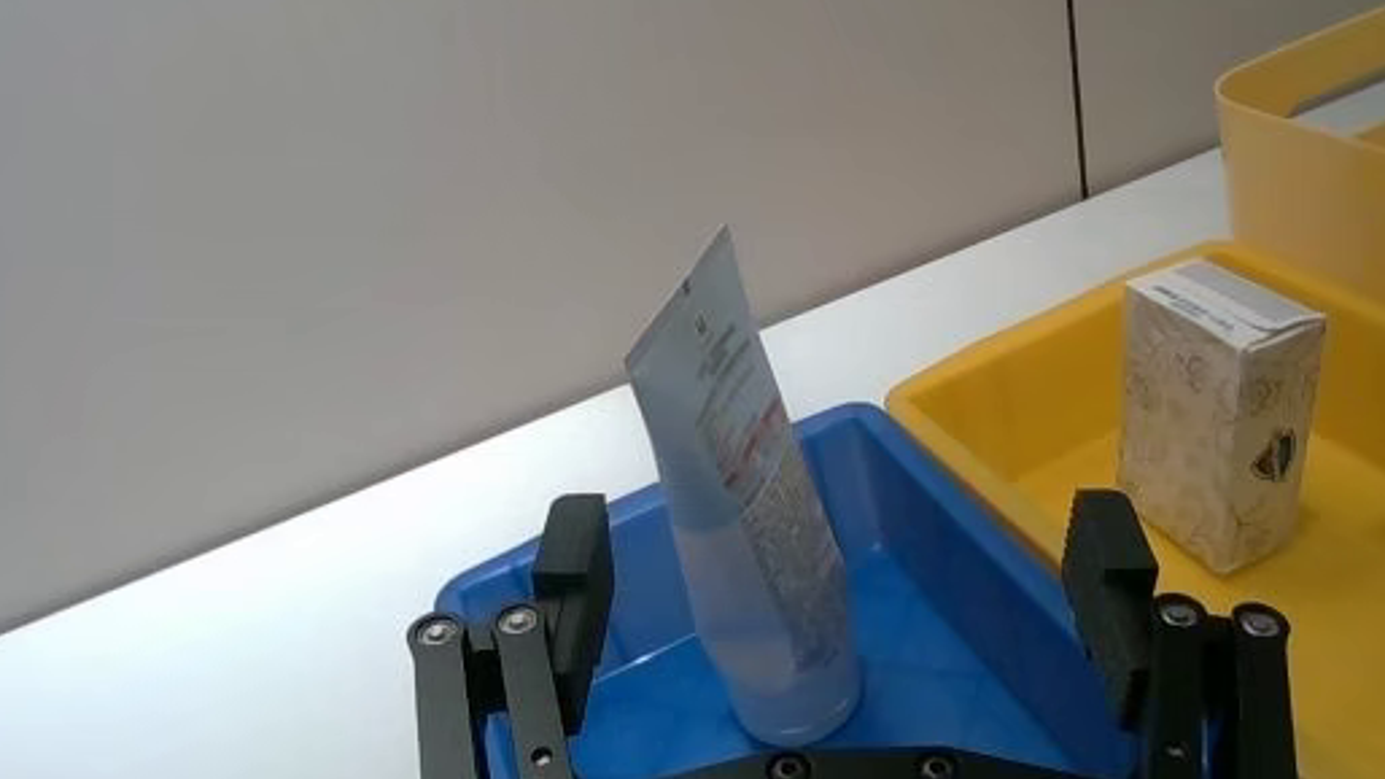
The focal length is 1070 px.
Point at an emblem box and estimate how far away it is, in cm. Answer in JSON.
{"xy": [1221, 413], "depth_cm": 34.4}
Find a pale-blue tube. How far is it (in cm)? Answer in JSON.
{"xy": [745, 494], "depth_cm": 26.7}
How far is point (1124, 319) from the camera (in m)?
0.369
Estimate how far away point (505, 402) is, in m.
0.537
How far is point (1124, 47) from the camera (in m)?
0.601
